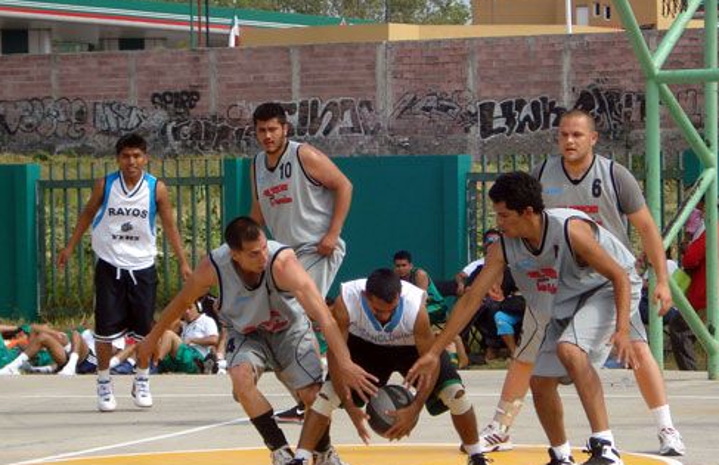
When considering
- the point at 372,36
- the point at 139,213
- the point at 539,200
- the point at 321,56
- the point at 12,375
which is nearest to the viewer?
the point at 539,200

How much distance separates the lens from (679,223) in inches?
560

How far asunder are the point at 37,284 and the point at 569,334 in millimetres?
14709

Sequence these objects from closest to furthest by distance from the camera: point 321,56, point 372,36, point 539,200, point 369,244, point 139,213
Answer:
point 539,200
point 139,213
point 369,244
point 321,56
point 372,36

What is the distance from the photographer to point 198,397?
14724 mm

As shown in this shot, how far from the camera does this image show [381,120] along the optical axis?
34713mm

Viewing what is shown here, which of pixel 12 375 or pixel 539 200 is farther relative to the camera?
pixel 12 375

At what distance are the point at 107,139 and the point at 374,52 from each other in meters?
6.04

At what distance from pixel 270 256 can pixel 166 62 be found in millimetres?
27643

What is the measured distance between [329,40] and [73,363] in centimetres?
3585

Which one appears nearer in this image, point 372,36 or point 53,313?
point 53,313

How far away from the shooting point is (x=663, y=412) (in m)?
10.0

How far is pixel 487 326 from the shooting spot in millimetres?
18903

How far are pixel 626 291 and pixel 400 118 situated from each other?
84.4ft

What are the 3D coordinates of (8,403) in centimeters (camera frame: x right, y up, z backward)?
(-288, -140, -1493)

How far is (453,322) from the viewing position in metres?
8.96

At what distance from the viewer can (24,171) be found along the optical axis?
22845 millimetres

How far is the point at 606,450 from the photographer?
8.96 metres

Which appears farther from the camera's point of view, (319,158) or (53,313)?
(53,313)

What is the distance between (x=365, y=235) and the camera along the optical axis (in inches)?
849

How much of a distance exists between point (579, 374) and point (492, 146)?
980 inches

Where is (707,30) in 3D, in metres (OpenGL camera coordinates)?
(2.90, 1.69, -15.08)

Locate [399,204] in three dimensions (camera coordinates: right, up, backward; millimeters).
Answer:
(469, 330, -21369)
